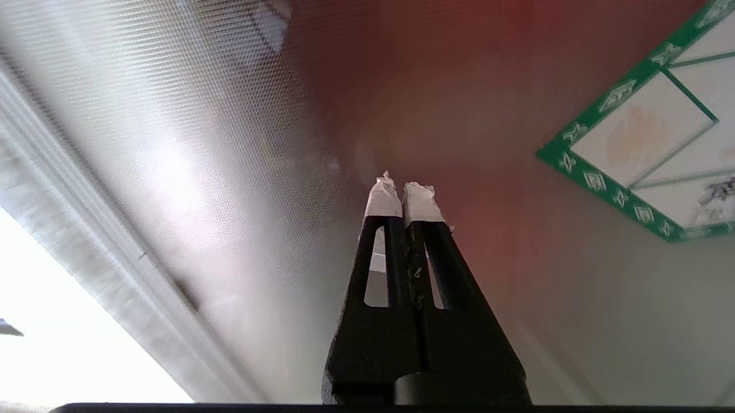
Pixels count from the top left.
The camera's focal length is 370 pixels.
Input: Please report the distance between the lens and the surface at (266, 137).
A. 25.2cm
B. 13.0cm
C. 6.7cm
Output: A. 25.2cm
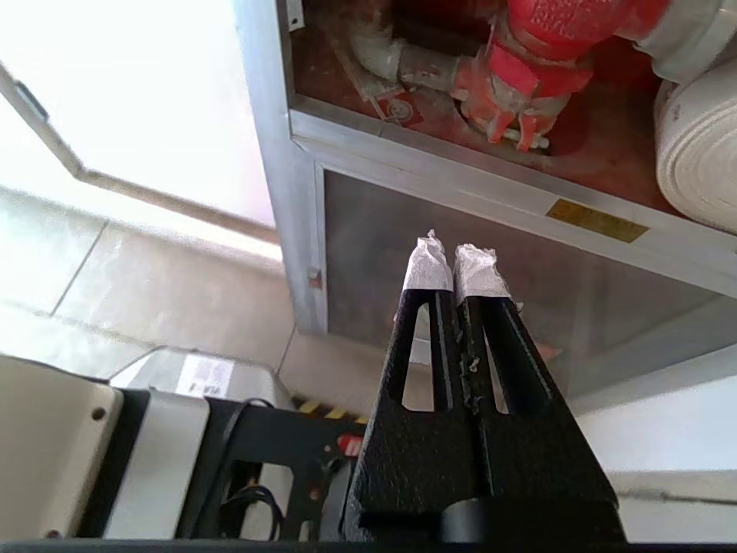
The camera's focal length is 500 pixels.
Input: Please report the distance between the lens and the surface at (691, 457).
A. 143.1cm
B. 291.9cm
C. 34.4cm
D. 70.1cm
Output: D. 70.1cm
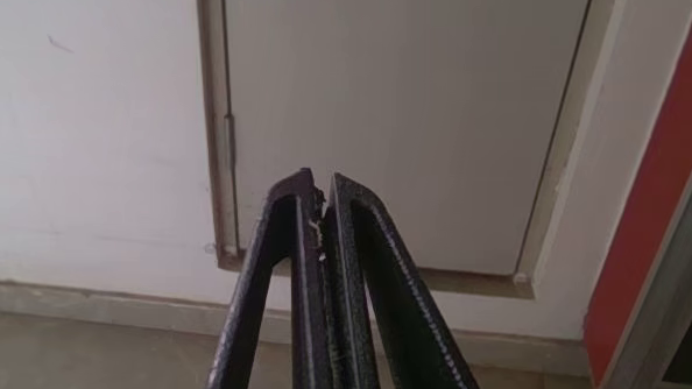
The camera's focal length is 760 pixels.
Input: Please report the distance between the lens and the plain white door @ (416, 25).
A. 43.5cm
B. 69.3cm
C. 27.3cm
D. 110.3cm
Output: D. 110.3cm
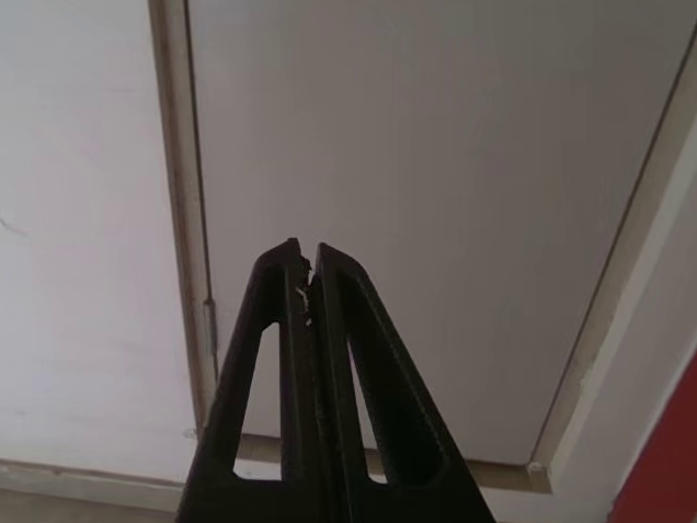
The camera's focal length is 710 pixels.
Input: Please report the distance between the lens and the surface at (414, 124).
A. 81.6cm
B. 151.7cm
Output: A. 81.6cm
